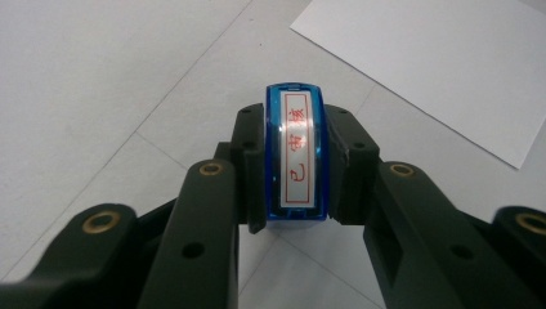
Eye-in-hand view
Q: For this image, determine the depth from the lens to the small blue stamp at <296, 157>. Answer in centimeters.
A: About 10.0 centimeters
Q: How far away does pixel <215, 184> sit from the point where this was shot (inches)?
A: About 2.9 inches
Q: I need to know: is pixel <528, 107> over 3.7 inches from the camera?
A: Yes
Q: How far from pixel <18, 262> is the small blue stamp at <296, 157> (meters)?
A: About 0.137 meters
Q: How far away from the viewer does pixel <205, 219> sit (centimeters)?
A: About 6.1 centimeters
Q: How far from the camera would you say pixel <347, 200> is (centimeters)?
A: About 9.1 centimeters
